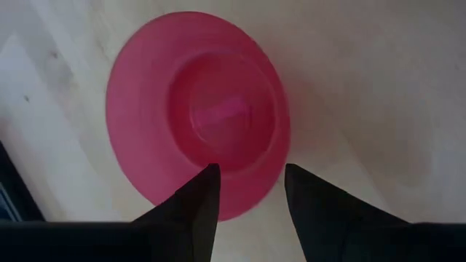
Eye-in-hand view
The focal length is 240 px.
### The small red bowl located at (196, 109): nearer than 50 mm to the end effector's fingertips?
no

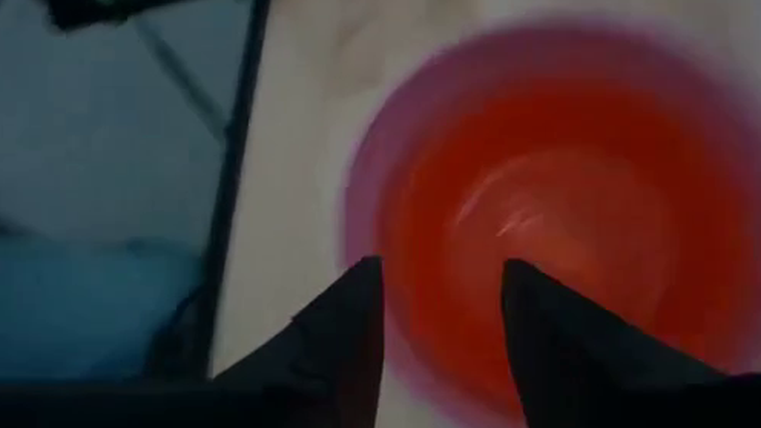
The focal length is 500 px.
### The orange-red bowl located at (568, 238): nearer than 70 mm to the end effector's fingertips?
no

